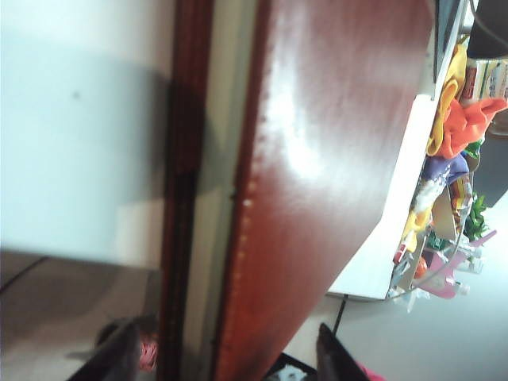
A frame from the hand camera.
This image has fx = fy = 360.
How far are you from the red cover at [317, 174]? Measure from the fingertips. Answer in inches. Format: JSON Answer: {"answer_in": 2.0}
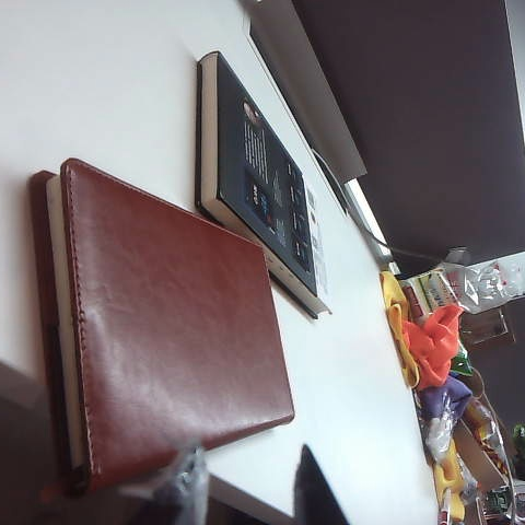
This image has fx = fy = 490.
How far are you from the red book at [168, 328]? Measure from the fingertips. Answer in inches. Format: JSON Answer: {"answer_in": 7.2}
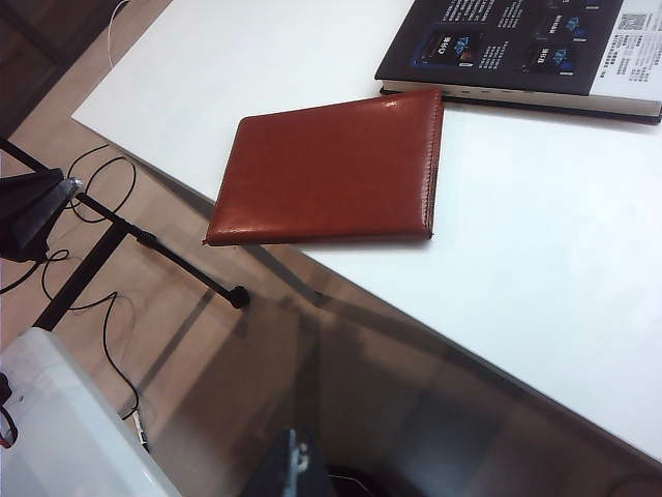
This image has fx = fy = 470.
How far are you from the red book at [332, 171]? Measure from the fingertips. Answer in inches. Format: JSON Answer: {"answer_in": 13.9}
